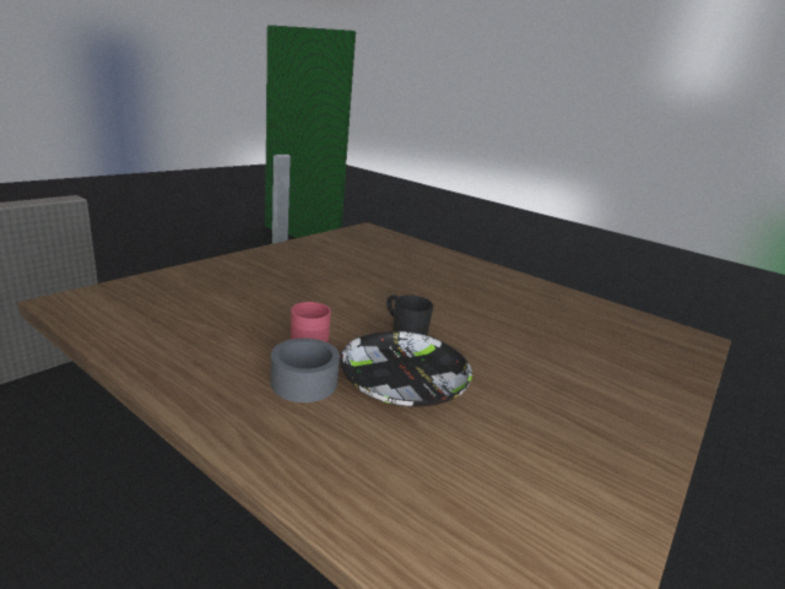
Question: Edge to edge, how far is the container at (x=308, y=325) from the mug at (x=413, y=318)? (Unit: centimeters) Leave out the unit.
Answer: 12.4

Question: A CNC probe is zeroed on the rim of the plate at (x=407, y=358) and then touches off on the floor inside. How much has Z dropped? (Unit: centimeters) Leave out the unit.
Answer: 2.0

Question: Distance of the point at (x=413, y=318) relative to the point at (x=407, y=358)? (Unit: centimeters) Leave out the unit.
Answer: 8.3

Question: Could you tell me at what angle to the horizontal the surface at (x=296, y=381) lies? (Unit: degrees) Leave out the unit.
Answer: 90

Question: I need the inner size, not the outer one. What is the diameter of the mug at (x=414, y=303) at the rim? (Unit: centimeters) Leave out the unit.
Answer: 6.7

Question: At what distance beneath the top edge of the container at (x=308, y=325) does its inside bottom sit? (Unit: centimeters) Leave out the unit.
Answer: 6.1

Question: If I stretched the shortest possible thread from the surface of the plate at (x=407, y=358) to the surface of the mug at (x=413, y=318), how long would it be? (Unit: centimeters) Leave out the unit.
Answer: 2.0

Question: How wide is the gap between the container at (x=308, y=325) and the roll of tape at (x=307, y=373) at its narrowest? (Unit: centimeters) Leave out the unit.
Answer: 3.2

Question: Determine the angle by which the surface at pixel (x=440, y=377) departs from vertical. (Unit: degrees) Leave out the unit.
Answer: 90

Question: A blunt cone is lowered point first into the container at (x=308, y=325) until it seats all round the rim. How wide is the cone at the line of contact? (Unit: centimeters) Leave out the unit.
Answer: 5.9

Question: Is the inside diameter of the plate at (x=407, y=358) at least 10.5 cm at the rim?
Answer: yes

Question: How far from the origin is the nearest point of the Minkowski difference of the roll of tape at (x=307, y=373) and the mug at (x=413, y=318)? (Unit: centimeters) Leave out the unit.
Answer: 17.0

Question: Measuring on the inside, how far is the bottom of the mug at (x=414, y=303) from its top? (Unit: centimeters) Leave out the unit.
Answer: 5.3

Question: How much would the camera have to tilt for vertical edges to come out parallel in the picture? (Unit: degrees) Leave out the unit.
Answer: 23

